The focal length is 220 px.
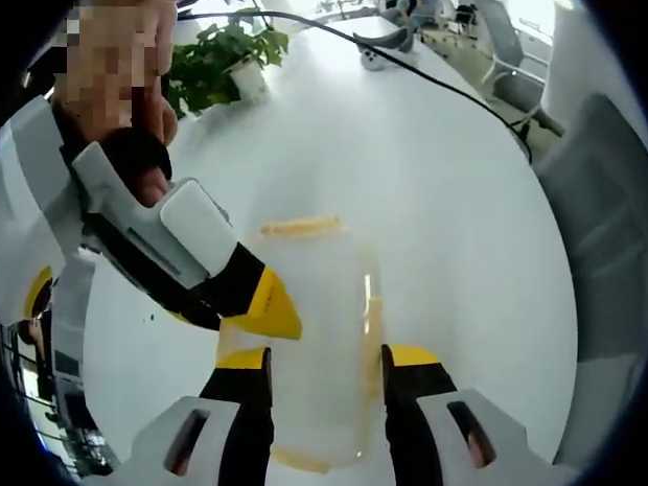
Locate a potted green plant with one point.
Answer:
[217,58]

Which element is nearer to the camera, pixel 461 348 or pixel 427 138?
pixel 461 348

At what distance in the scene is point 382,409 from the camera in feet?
0.485

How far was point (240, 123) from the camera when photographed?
1.454 ft

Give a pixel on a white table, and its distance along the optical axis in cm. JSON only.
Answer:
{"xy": [445, 181], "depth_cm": 22.4}

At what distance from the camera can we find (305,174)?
29.2cm

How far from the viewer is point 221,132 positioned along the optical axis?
1.517 ft

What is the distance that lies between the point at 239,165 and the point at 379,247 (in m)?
0.284

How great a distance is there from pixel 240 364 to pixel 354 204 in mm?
204

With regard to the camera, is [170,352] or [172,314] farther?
[170,352]

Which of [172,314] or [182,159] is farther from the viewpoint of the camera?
[182,159]

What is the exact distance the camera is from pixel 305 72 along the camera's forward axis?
49.4 centimetres

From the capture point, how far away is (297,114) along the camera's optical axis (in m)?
0.379

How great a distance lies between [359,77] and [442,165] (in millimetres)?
326

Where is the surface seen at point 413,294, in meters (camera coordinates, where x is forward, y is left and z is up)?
(0.186, -0.081, -0.046)

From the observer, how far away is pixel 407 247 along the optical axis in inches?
8.16

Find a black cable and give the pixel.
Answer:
(405,65)

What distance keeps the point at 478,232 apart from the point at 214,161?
1.525ft

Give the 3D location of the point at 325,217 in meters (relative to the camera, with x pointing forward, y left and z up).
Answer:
(0.249, -0.002, 0.028)

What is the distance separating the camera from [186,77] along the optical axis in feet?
1.093
